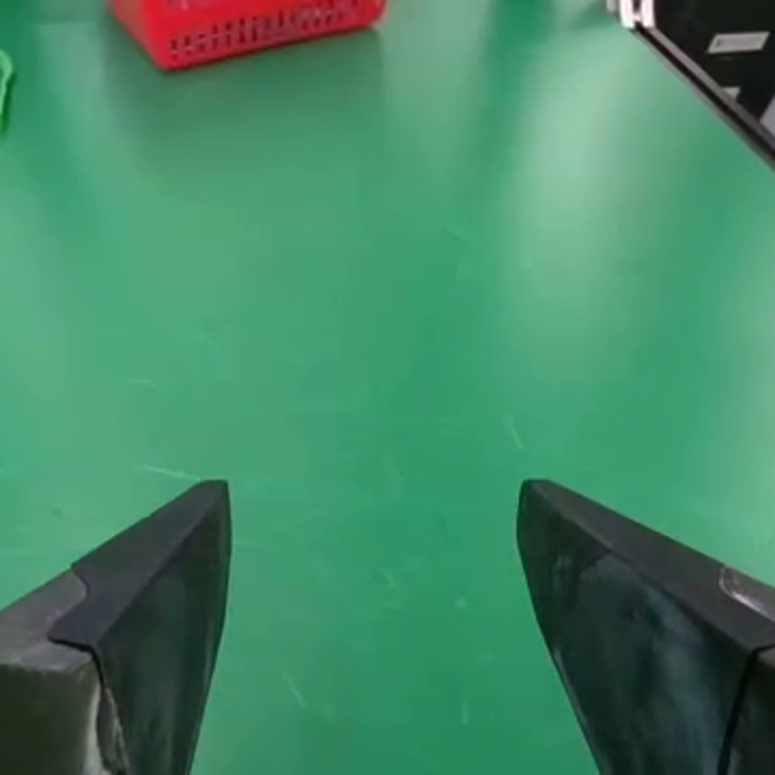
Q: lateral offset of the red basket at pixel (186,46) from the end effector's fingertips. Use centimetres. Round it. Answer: left 7 centimetres
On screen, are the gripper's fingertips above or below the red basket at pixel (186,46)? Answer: below
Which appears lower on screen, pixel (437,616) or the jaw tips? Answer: pixel (437,616)
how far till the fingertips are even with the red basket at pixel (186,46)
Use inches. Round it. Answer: 10 inches
